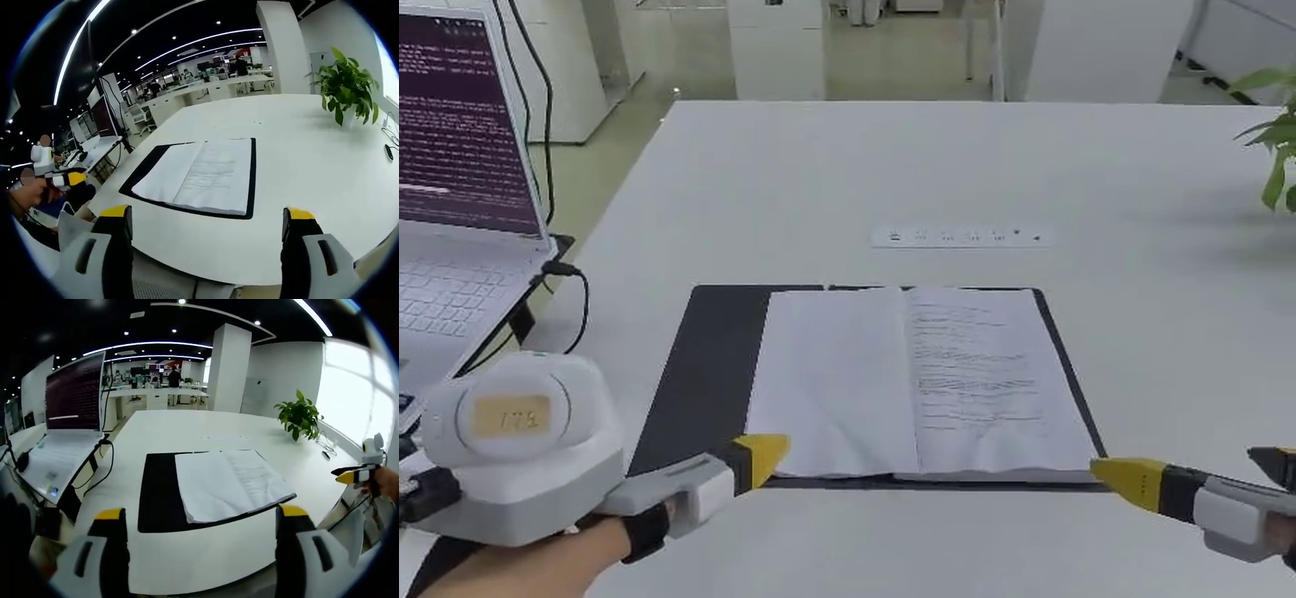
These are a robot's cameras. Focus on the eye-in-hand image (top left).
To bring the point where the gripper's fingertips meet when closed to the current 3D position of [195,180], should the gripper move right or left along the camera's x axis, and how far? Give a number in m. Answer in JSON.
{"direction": "left", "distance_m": 0.029}

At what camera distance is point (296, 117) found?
52.4cm

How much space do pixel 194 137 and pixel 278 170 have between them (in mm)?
408

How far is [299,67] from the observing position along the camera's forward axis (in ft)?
5.59

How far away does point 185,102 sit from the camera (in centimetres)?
313.8

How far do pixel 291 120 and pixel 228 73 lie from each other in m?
4.49

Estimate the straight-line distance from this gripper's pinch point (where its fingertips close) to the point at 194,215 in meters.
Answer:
0.18

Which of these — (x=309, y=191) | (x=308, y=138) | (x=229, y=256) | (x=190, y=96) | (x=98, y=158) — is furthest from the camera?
(x=190, y=96)

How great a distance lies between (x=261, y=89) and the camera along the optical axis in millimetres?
4105

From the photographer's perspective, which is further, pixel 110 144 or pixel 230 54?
pixel 230 54

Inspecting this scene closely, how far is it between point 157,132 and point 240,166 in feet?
2.24

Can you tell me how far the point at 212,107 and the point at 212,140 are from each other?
0.56 m

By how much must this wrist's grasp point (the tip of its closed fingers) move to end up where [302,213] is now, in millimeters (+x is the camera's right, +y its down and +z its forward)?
(73, -14, -51)

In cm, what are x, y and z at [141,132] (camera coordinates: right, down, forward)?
(-169.3, -55.8, 322.5)

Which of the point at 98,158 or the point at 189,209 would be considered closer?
the point at 189,209

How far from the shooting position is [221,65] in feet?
13.71

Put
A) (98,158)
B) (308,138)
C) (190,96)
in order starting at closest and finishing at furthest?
(308,138) → (98,158) → (190,96)

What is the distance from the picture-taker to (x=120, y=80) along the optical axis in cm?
430.6

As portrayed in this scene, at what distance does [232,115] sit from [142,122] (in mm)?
3038

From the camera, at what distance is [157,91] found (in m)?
4.35

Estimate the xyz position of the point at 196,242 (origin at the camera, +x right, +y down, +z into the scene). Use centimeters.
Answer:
(-1.7, 18.5, 22.5)

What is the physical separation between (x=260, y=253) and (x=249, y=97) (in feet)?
3.49

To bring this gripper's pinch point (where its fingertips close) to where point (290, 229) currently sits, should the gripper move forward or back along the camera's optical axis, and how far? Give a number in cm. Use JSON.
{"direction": "back", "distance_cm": 6.2}

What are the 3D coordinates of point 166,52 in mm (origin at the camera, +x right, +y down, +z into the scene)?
(-1549, -4117, 4026)

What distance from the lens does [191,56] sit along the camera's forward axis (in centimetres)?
508.3

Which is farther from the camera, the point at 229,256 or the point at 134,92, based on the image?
the point at 134,92

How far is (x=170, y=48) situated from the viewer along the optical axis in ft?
12.91
